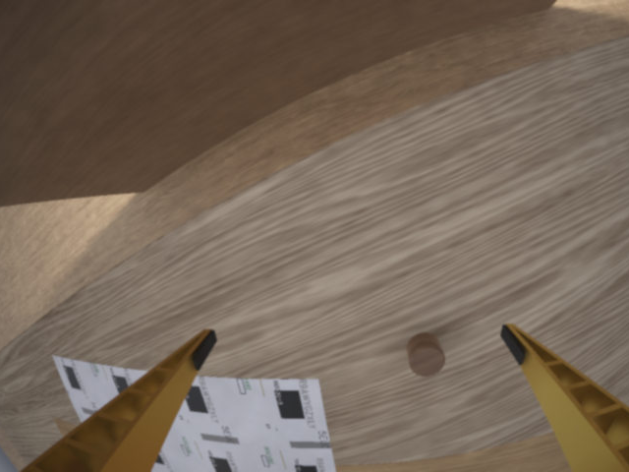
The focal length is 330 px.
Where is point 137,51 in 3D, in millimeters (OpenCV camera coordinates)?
(-290, -288, 426)

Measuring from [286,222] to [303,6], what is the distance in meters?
0.513

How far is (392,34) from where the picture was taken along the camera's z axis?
781mm

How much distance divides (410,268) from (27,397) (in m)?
0.519

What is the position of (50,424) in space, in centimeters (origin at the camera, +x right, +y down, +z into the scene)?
(-36.7, 24.9, 30.5)

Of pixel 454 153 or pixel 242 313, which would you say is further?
pixel 242 313

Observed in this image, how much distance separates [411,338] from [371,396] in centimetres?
5.5

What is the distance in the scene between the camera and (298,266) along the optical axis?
0.209 metres

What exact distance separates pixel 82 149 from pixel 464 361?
799mm

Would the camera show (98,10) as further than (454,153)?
Yes

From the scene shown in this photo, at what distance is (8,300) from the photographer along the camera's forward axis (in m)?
1.494

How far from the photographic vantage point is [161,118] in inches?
27.68

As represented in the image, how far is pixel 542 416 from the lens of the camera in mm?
198

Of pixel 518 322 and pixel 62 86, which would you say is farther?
pixel 62 86

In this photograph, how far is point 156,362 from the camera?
0.242 m

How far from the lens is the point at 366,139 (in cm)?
19.0

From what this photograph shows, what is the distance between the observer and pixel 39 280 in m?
1.388

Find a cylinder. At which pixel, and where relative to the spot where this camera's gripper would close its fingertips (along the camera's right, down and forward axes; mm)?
[425,354], offset (51, 38, 79)
